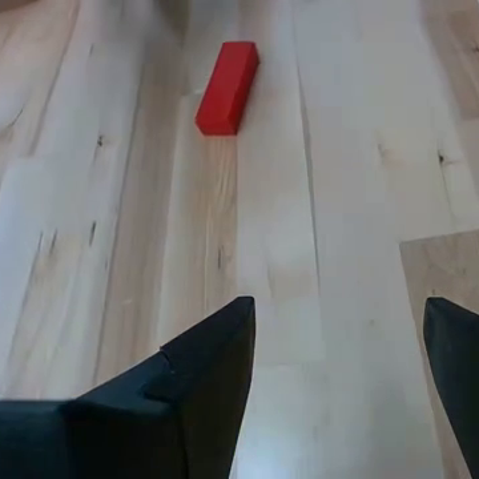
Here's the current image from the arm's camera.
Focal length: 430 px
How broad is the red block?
about 27mm
